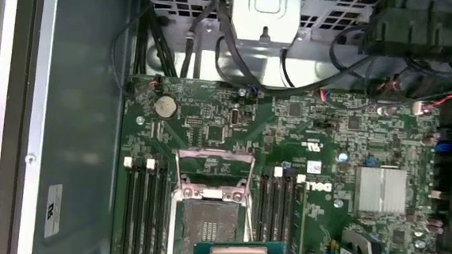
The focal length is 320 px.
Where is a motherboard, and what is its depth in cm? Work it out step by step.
Pixel: (223, 163)
Edge pixels: (116, 194), (430, 213)
Span in the image = √((430 − 116)² + (213 − 194)²) = 315 px
Real span ≈ 30.1 cm
Depth = focal length × real span ÷ span in the image = 320 × 30.1 ÷ 315 = 30.6 cm
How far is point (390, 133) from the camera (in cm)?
30.4
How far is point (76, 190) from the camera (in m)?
0.22
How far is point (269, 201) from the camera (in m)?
0.29
